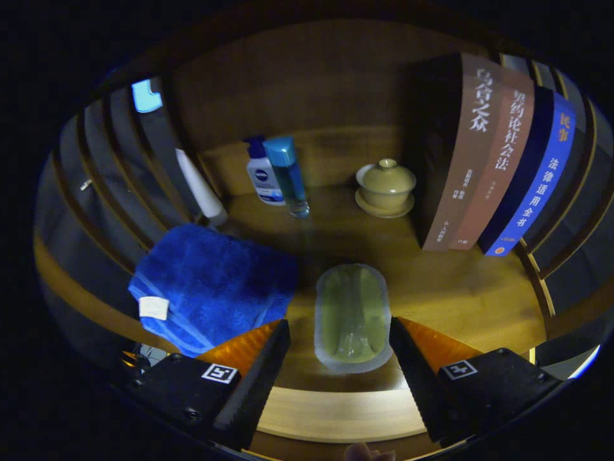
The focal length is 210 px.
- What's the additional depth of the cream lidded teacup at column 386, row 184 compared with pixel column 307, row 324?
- By about 4.7 centimeters.
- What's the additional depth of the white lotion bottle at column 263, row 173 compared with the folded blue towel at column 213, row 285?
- By about 11.4 centimeters.
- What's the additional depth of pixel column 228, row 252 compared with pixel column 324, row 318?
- By about 4.1 centimeters.
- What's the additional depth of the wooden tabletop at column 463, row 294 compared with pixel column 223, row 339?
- By about 2.6 centimeters.
